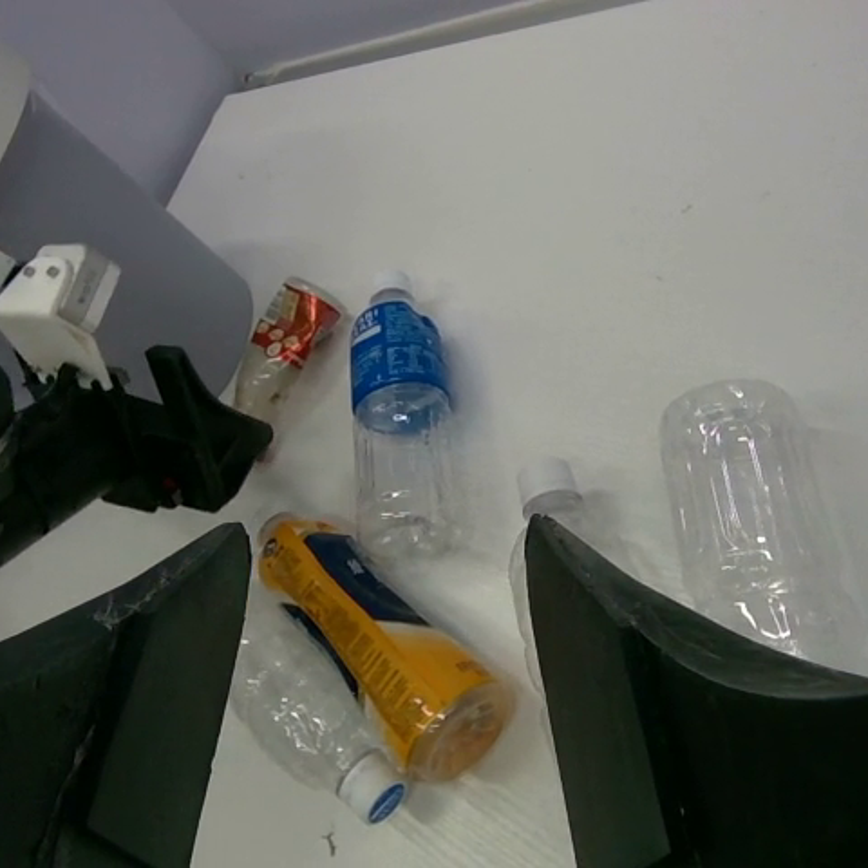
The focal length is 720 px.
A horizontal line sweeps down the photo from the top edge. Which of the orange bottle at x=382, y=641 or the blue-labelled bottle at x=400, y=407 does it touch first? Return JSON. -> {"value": "the blue-labelled bottle"}
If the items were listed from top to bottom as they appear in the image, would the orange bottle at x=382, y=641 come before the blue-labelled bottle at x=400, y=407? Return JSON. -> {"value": "no"}
